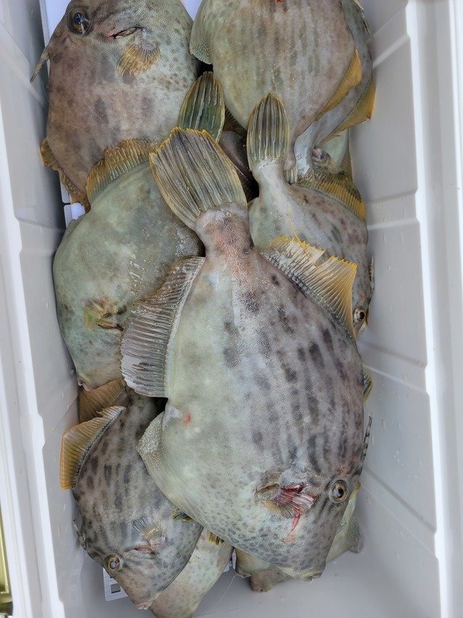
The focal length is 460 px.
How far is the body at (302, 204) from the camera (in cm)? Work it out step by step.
Edge pixels: (268, 95), (357, 333)
Physical span ≈ 24.4 cm
Span in the image = √((357 - 268)² + (333 - 95)²) = 254 px
Distance = focal length × physical span / span in the image = 460 × 24.4 / 254 = 44.2 cm
